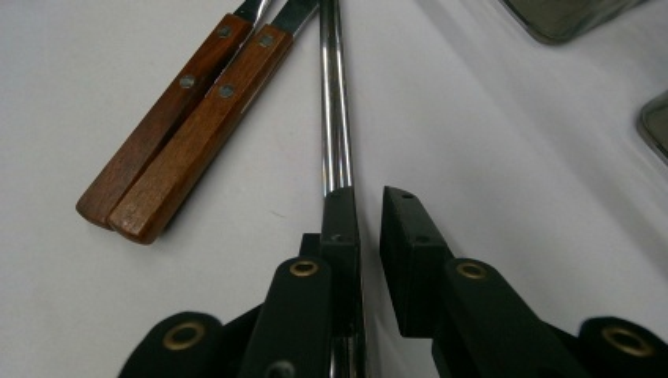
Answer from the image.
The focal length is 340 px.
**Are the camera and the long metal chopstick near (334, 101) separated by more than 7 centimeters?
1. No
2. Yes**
2.

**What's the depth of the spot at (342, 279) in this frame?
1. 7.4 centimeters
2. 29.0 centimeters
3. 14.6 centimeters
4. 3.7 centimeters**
1.

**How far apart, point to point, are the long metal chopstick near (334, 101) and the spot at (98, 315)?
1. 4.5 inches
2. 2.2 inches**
1.

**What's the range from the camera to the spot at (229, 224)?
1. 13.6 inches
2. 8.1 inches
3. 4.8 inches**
3.

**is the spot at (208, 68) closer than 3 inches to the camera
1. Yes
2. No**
2.

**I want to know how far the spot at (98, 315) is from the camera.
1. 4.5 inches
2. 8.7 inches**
1.

